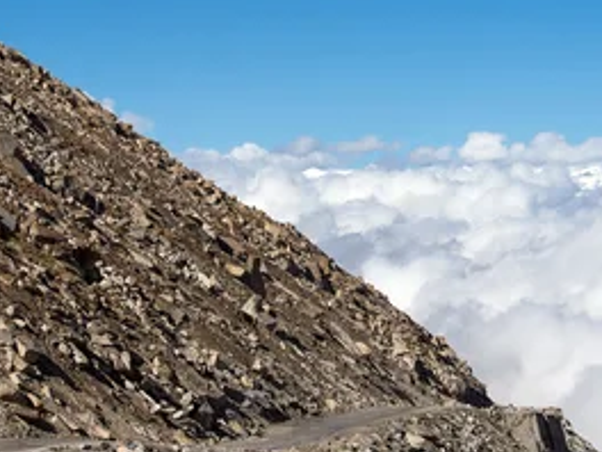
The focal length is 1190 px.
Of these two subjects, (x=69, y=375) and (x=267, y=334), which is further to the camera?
(x=267, y=334)

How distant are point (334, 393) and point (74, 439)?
28.3 meters

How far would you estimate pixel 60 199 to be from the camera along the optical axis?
2669 inches

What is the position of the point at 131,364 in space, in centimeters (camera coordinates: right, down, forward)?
(-755, 613, 5374)

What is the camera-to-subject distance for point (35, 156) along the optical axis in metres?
72.4

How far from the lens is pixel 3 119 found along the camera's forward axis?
73.8 meters

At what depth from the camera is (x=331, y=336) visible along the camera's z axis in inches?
3138

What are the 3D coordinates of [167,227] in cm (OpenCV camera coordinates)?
(-854, 6, 7705)

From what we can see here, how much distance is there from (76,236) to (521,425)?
3107 cm

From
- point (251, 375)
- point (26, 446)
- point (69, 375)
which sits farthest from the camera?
point (251, 375)

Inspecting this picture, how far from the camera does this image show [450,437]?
64.6 m

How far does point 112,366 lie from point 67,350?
267 cm

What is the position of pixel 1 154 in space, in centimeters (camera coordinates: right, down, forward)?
(-1690, -407, 6797)

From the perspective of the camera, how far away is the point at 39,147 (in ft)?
244

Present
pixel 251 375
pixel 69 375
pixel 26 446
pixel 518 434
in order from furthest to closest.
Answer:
1. pixel 518 434
2. pixel 251 375
3. pixel 69 375
4. pixel 26 446

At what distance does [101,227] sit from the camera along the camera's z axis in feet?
224

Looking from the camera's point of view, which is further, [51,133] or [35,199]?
[51,133]

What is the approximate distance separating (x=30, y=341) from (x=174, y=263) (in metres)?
23.2

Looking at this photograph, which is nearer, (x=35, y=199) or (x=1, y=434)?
(x=1, y=434)

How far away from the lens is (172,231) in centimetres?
7661

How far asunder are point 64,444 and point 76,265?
73.5 ft

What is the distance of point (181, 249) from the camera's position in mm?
74048

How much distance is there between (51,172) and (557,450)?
37.1 metres
